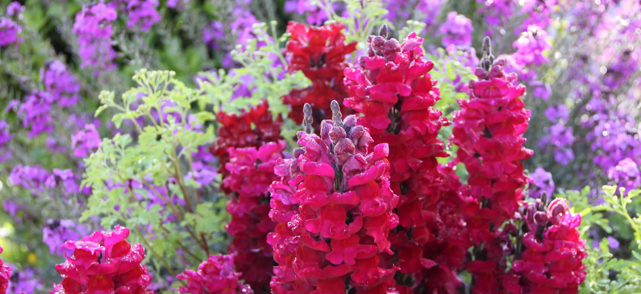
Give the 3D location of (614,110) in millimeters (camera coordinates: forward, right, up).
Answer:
(2352, 1298, 161)

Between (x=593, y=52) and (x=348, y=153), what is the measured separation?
235cm

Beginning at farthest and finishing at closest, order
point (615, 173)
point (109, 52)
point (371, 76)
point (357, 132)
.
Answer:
point (109, 52) > point (615, 173) > point (371, 76) > point (357, 132)

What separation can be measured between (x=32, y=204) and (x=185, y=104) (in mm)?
1590

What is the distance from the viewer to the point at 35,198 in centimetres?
285

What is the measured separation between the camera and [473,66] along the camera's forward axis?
1884mm

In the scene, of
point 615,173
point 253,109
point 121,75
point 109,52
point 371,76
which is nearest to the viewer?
point 371,76

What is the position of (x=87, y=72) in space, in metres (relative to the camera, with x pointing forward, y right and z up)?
(2.95, -1.29, 0.41)

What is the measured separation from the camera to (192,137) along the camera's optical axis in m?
1.51

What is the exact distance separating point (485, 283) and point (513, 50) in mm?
1748

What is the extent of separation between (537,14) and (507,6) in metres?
0.15

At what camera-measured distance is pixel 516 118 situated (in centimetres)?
110

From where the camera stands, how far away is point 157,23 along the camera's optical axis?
134 inches

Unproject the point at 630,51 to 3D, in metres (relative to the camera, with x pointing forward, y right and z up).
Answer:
(2.44, 1.42, 0.44)

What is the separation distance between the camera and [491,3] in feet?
7.81

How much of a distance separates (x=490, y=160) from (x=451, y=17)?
1.29 m

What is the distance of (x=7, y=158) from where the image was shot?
9.14 feet

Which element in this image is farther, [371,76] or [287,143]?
[287,143]

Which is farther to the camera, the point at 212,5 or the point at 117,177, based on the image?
the point at 212,5

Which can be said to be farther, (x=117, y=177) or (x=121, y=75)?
(x=121, y=75)

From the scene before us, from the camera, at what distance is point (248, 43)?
5.81ft

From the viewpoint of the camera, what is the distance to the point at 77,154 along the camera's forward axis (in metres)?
1.90

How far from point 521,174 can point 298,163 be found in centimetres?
53
